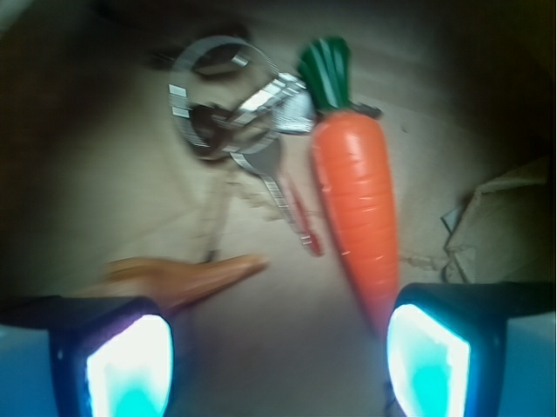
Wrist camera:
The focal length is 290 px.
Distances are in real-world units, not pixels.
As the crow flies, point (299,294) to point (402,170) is 2.8 inches.
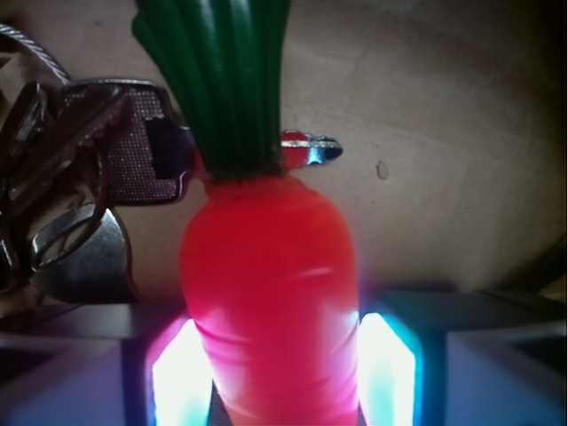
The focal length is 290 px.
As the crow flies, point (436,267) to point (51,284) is 3.2 inches.
